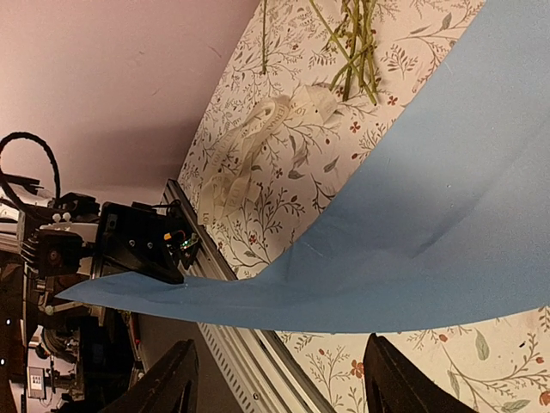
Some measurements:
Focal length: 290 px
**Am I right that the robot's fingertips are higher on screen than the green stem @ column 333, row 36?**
no

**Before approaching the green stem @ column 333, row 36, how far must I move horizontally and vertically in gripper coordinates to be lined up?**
8.1 cm to the right, 14.8 cm up

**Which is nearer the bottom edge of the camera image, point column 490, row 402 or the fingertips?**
point column 490, row 402

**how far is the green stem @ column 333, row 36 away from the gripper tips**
40.6 cm

